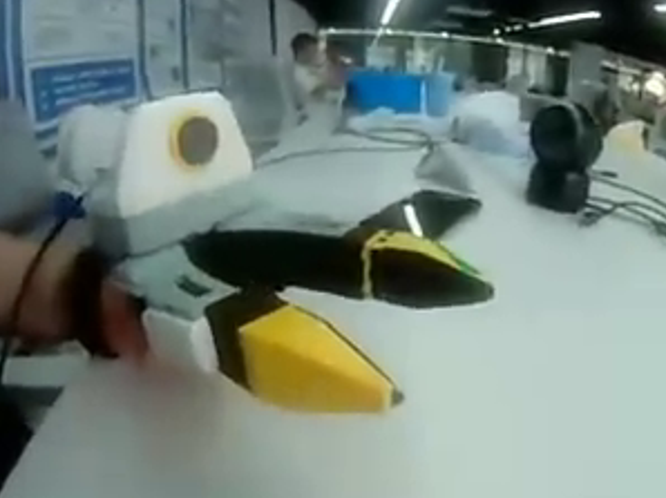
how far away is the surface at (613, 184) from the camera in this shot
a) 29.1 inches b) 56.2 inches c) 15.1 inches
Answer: a
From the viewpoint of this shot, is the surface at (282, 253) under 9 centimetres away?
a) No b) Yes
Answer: a
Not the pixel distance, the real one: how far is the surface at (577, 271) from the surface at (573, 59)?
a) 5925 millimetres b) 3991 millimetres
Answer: a
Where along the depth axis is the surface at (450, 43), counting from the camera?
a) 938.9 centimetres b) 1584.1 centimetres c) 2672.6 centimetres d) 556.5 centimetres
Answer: d
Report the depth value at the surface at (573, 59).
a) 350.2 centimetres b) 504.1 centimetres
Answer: b
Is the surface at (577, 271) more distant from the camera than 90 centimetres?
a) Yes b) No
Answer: b
